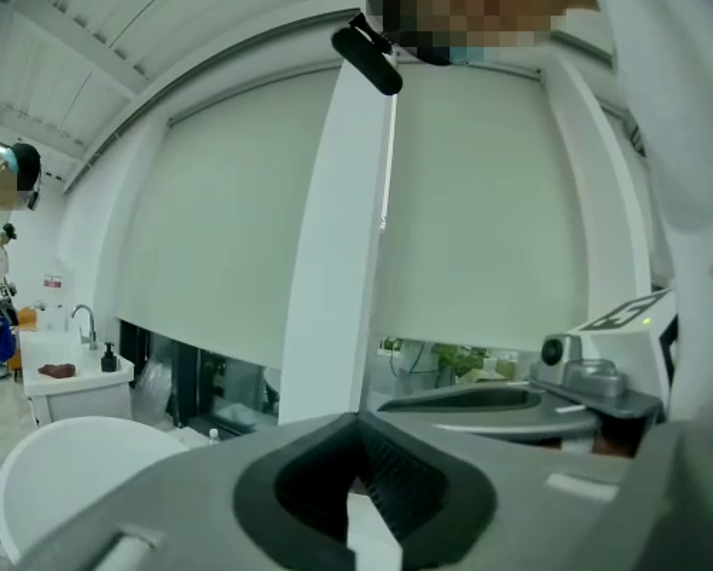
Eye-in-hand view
What distance separates pixel (310, 135) from the camera? No need to be exact. Reply in plain English. Along the camera's viewing axis, pixel (310, 135) is 891 millimetres out.
What distance separates pixel (285, 326) from the camera? No need to be exact. Reply in plain English. Along the camera's viewing axis, pixel (285, 326) is 741 millimetres out.
What distance separates pixel (410, 234) from the camera? No need to be exact. Reply in plain English. Along the camera's viewing axis, pixel (410, 234) is 721 millimetres out.
What distance separates pixel (281, 326) from the camera? No need to be exact. Reply in plain English. Along the camera's viewing axis, pixel (281, 326) is 745 millimetres out.
